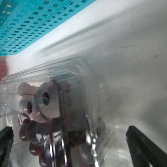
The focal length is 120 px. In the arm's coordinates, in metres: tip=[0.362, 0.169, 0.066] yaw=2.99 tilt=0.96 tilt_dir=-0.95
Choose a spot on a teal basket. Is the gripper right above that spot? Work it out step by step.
Teal basket: pixel (30, 9)
Where the gripper would land: (102, 120)
Offset right in the image: about -0.039 m
Offset up in the image: about 0.110 m
Image right, in the arm's axes = (cos(yaw), sin(yaw)) = (cos(2.99), sin(2.99)) = (-0.989, 0.151)
Image up, in the arm's axes = (-sin(yaw), cos(yaw)) = (-0.151, -0.989)
Move = offset right * image right + offset up * image up = -0.039 * (-0.989, 0.151) + 0.110 * (-0.151, -0.989) = (0.022, -0.115) m
Target = tip + move = (0.362, 0.169) + (0.022, -0.115) = (0.384, 0.054) m
Length of the move = sqrt(0.022^2 + (-0.115)^2) = 0.117 m
Lined up (within 0.02 m)? 0.117 >= 0.02, so no
